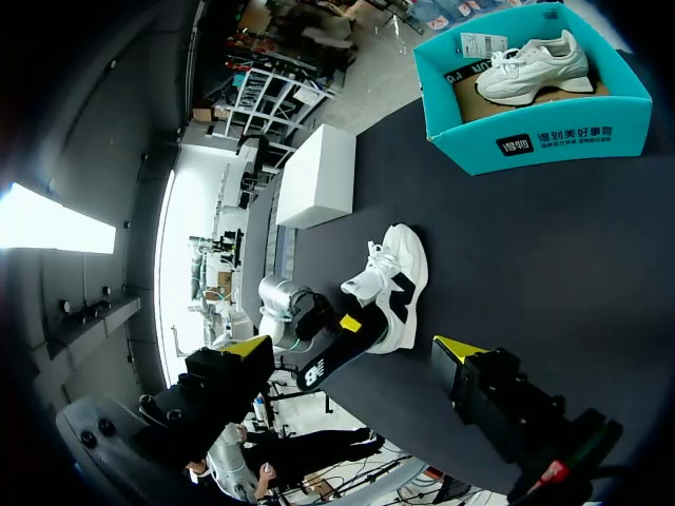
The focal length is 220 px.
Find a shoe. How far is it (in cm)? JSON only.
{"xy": [392, 281], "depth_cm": 44.4}
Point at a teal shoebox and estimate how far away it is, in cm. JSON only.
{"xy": [493, 137], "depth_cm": 24.2}
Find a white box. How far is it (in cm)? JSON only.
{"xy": [317, 183], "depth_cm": 62.8}
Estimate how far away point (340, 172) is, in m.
0.679
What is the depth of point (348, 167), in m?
0.700
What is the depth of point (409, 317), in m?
0.455
